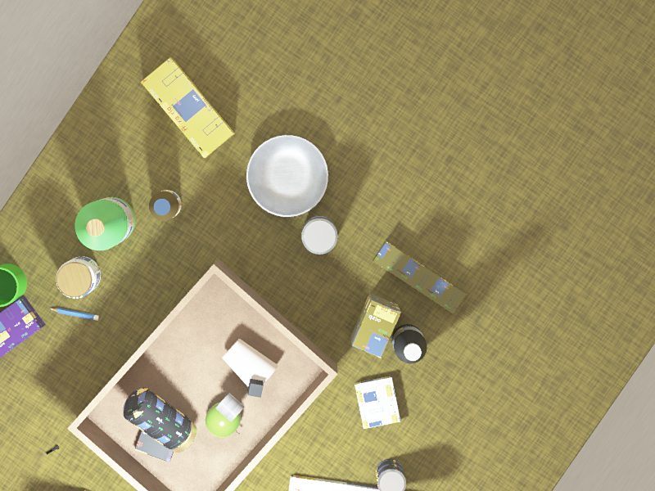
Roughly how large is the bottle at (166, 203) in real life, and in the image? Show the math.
True size ≈ 5.9 cm
Edges: (153, 216), (176, 194)
Size in pixels = sqrt((176 - 153)^2 + (216 - 194)^2) = 32 px
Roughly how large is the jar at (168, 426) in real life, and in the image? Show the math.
True size ≈ 14.8 cm
Edges: (127, 397), (191, 443)
Size in pixels = sqrt((191 - 127)^2 + (443 - 397)^2) = 79 px
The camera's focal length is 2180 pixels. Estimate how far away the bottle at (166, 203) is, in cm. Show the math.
Distance from the camera = focal length * true size / size in pixels = 2180 * 5.9 / 32 = 401.9 cm
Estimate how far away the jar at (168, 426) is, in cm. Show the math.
Distance from the camera = focal length * true size / size in pixels = 2180 * 14.8 / 79 = 408.4 cm
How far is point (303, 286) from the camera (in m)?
4.102
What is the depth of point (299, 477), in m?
4.101
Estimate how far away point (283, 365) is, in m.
4.107
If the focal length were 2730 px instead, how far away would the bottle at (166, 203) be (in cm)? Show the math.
Distance from the camera = focal length * true size / size in pixels = 2730 * 5.9 / 32 = 503.3 cm
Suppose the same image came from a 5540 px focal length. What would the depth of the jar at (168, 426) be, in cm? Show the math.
Distance from the camera = focal length * true size / size in pixels = 5540 * 14.8 / 79 = 1037.9 cm
